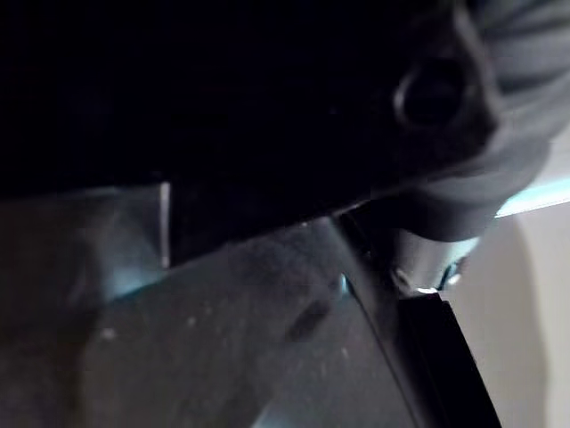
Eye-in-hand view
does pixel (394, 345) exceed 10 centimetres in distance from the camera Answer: No.
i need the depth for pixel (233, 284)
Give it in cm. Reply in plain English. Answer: Pixel (233, 284) is at a depth of 5.8 centimetres.
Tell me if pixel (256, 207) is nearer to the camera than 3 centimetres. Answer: No.
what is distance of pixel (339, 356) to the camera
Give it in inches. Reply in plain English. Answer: Looking through the camera, pixel (339, 356) is about 2.5 inches away.
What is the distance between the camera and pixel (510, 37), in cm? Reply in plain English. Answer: The range from the camera to pixel (510, 37) is 6.9 centimetres.
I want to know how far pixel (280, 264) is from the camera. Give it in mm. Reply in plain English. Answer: Pixel (280, 264) has a depth from the camera of 69 millimetres.
